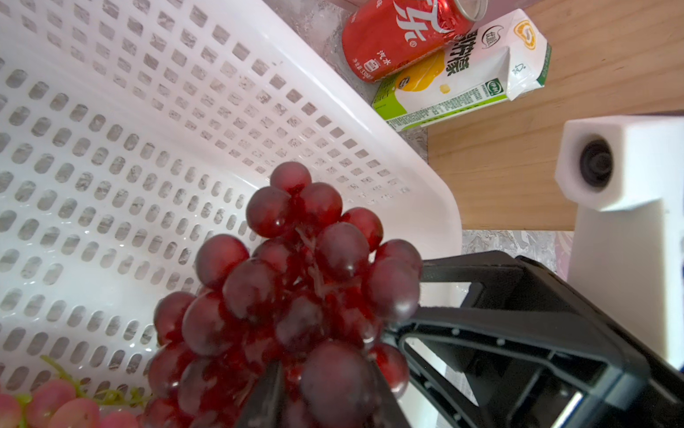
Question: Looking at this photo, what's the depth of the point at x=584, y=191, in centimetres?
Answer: Its depth is about 12.9 centimetres.

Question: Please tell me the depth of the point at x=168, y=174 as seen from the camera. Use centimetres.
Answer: The depth is 18.5 centimetres.

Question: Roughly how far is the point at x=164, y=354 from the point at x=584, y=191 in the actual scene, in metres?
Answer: Best guess: 0.170 metres.

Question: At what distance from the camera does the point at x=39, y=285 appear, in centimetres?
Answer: It's 14.5 centimetres away.

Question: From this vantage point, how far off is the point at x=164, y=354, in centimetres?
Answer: It's about 9.7 centimetres away.

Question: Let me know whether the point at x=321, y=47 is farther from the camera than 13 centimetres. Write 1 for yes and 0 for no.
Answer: 1

